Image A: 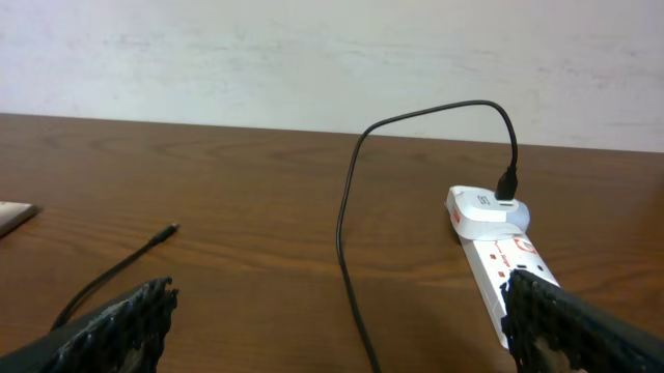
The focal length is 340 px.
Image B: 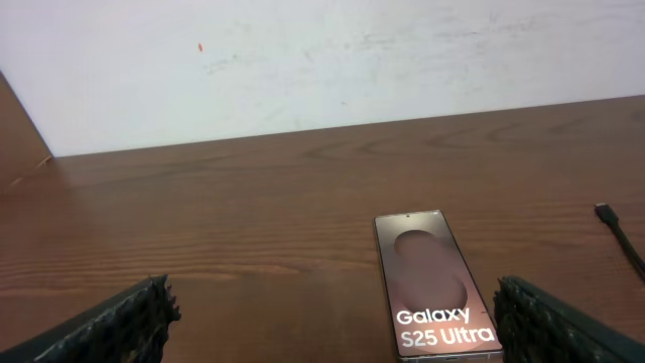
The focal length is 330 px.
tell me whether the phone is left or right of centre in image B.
right
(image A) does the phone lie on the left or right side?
left
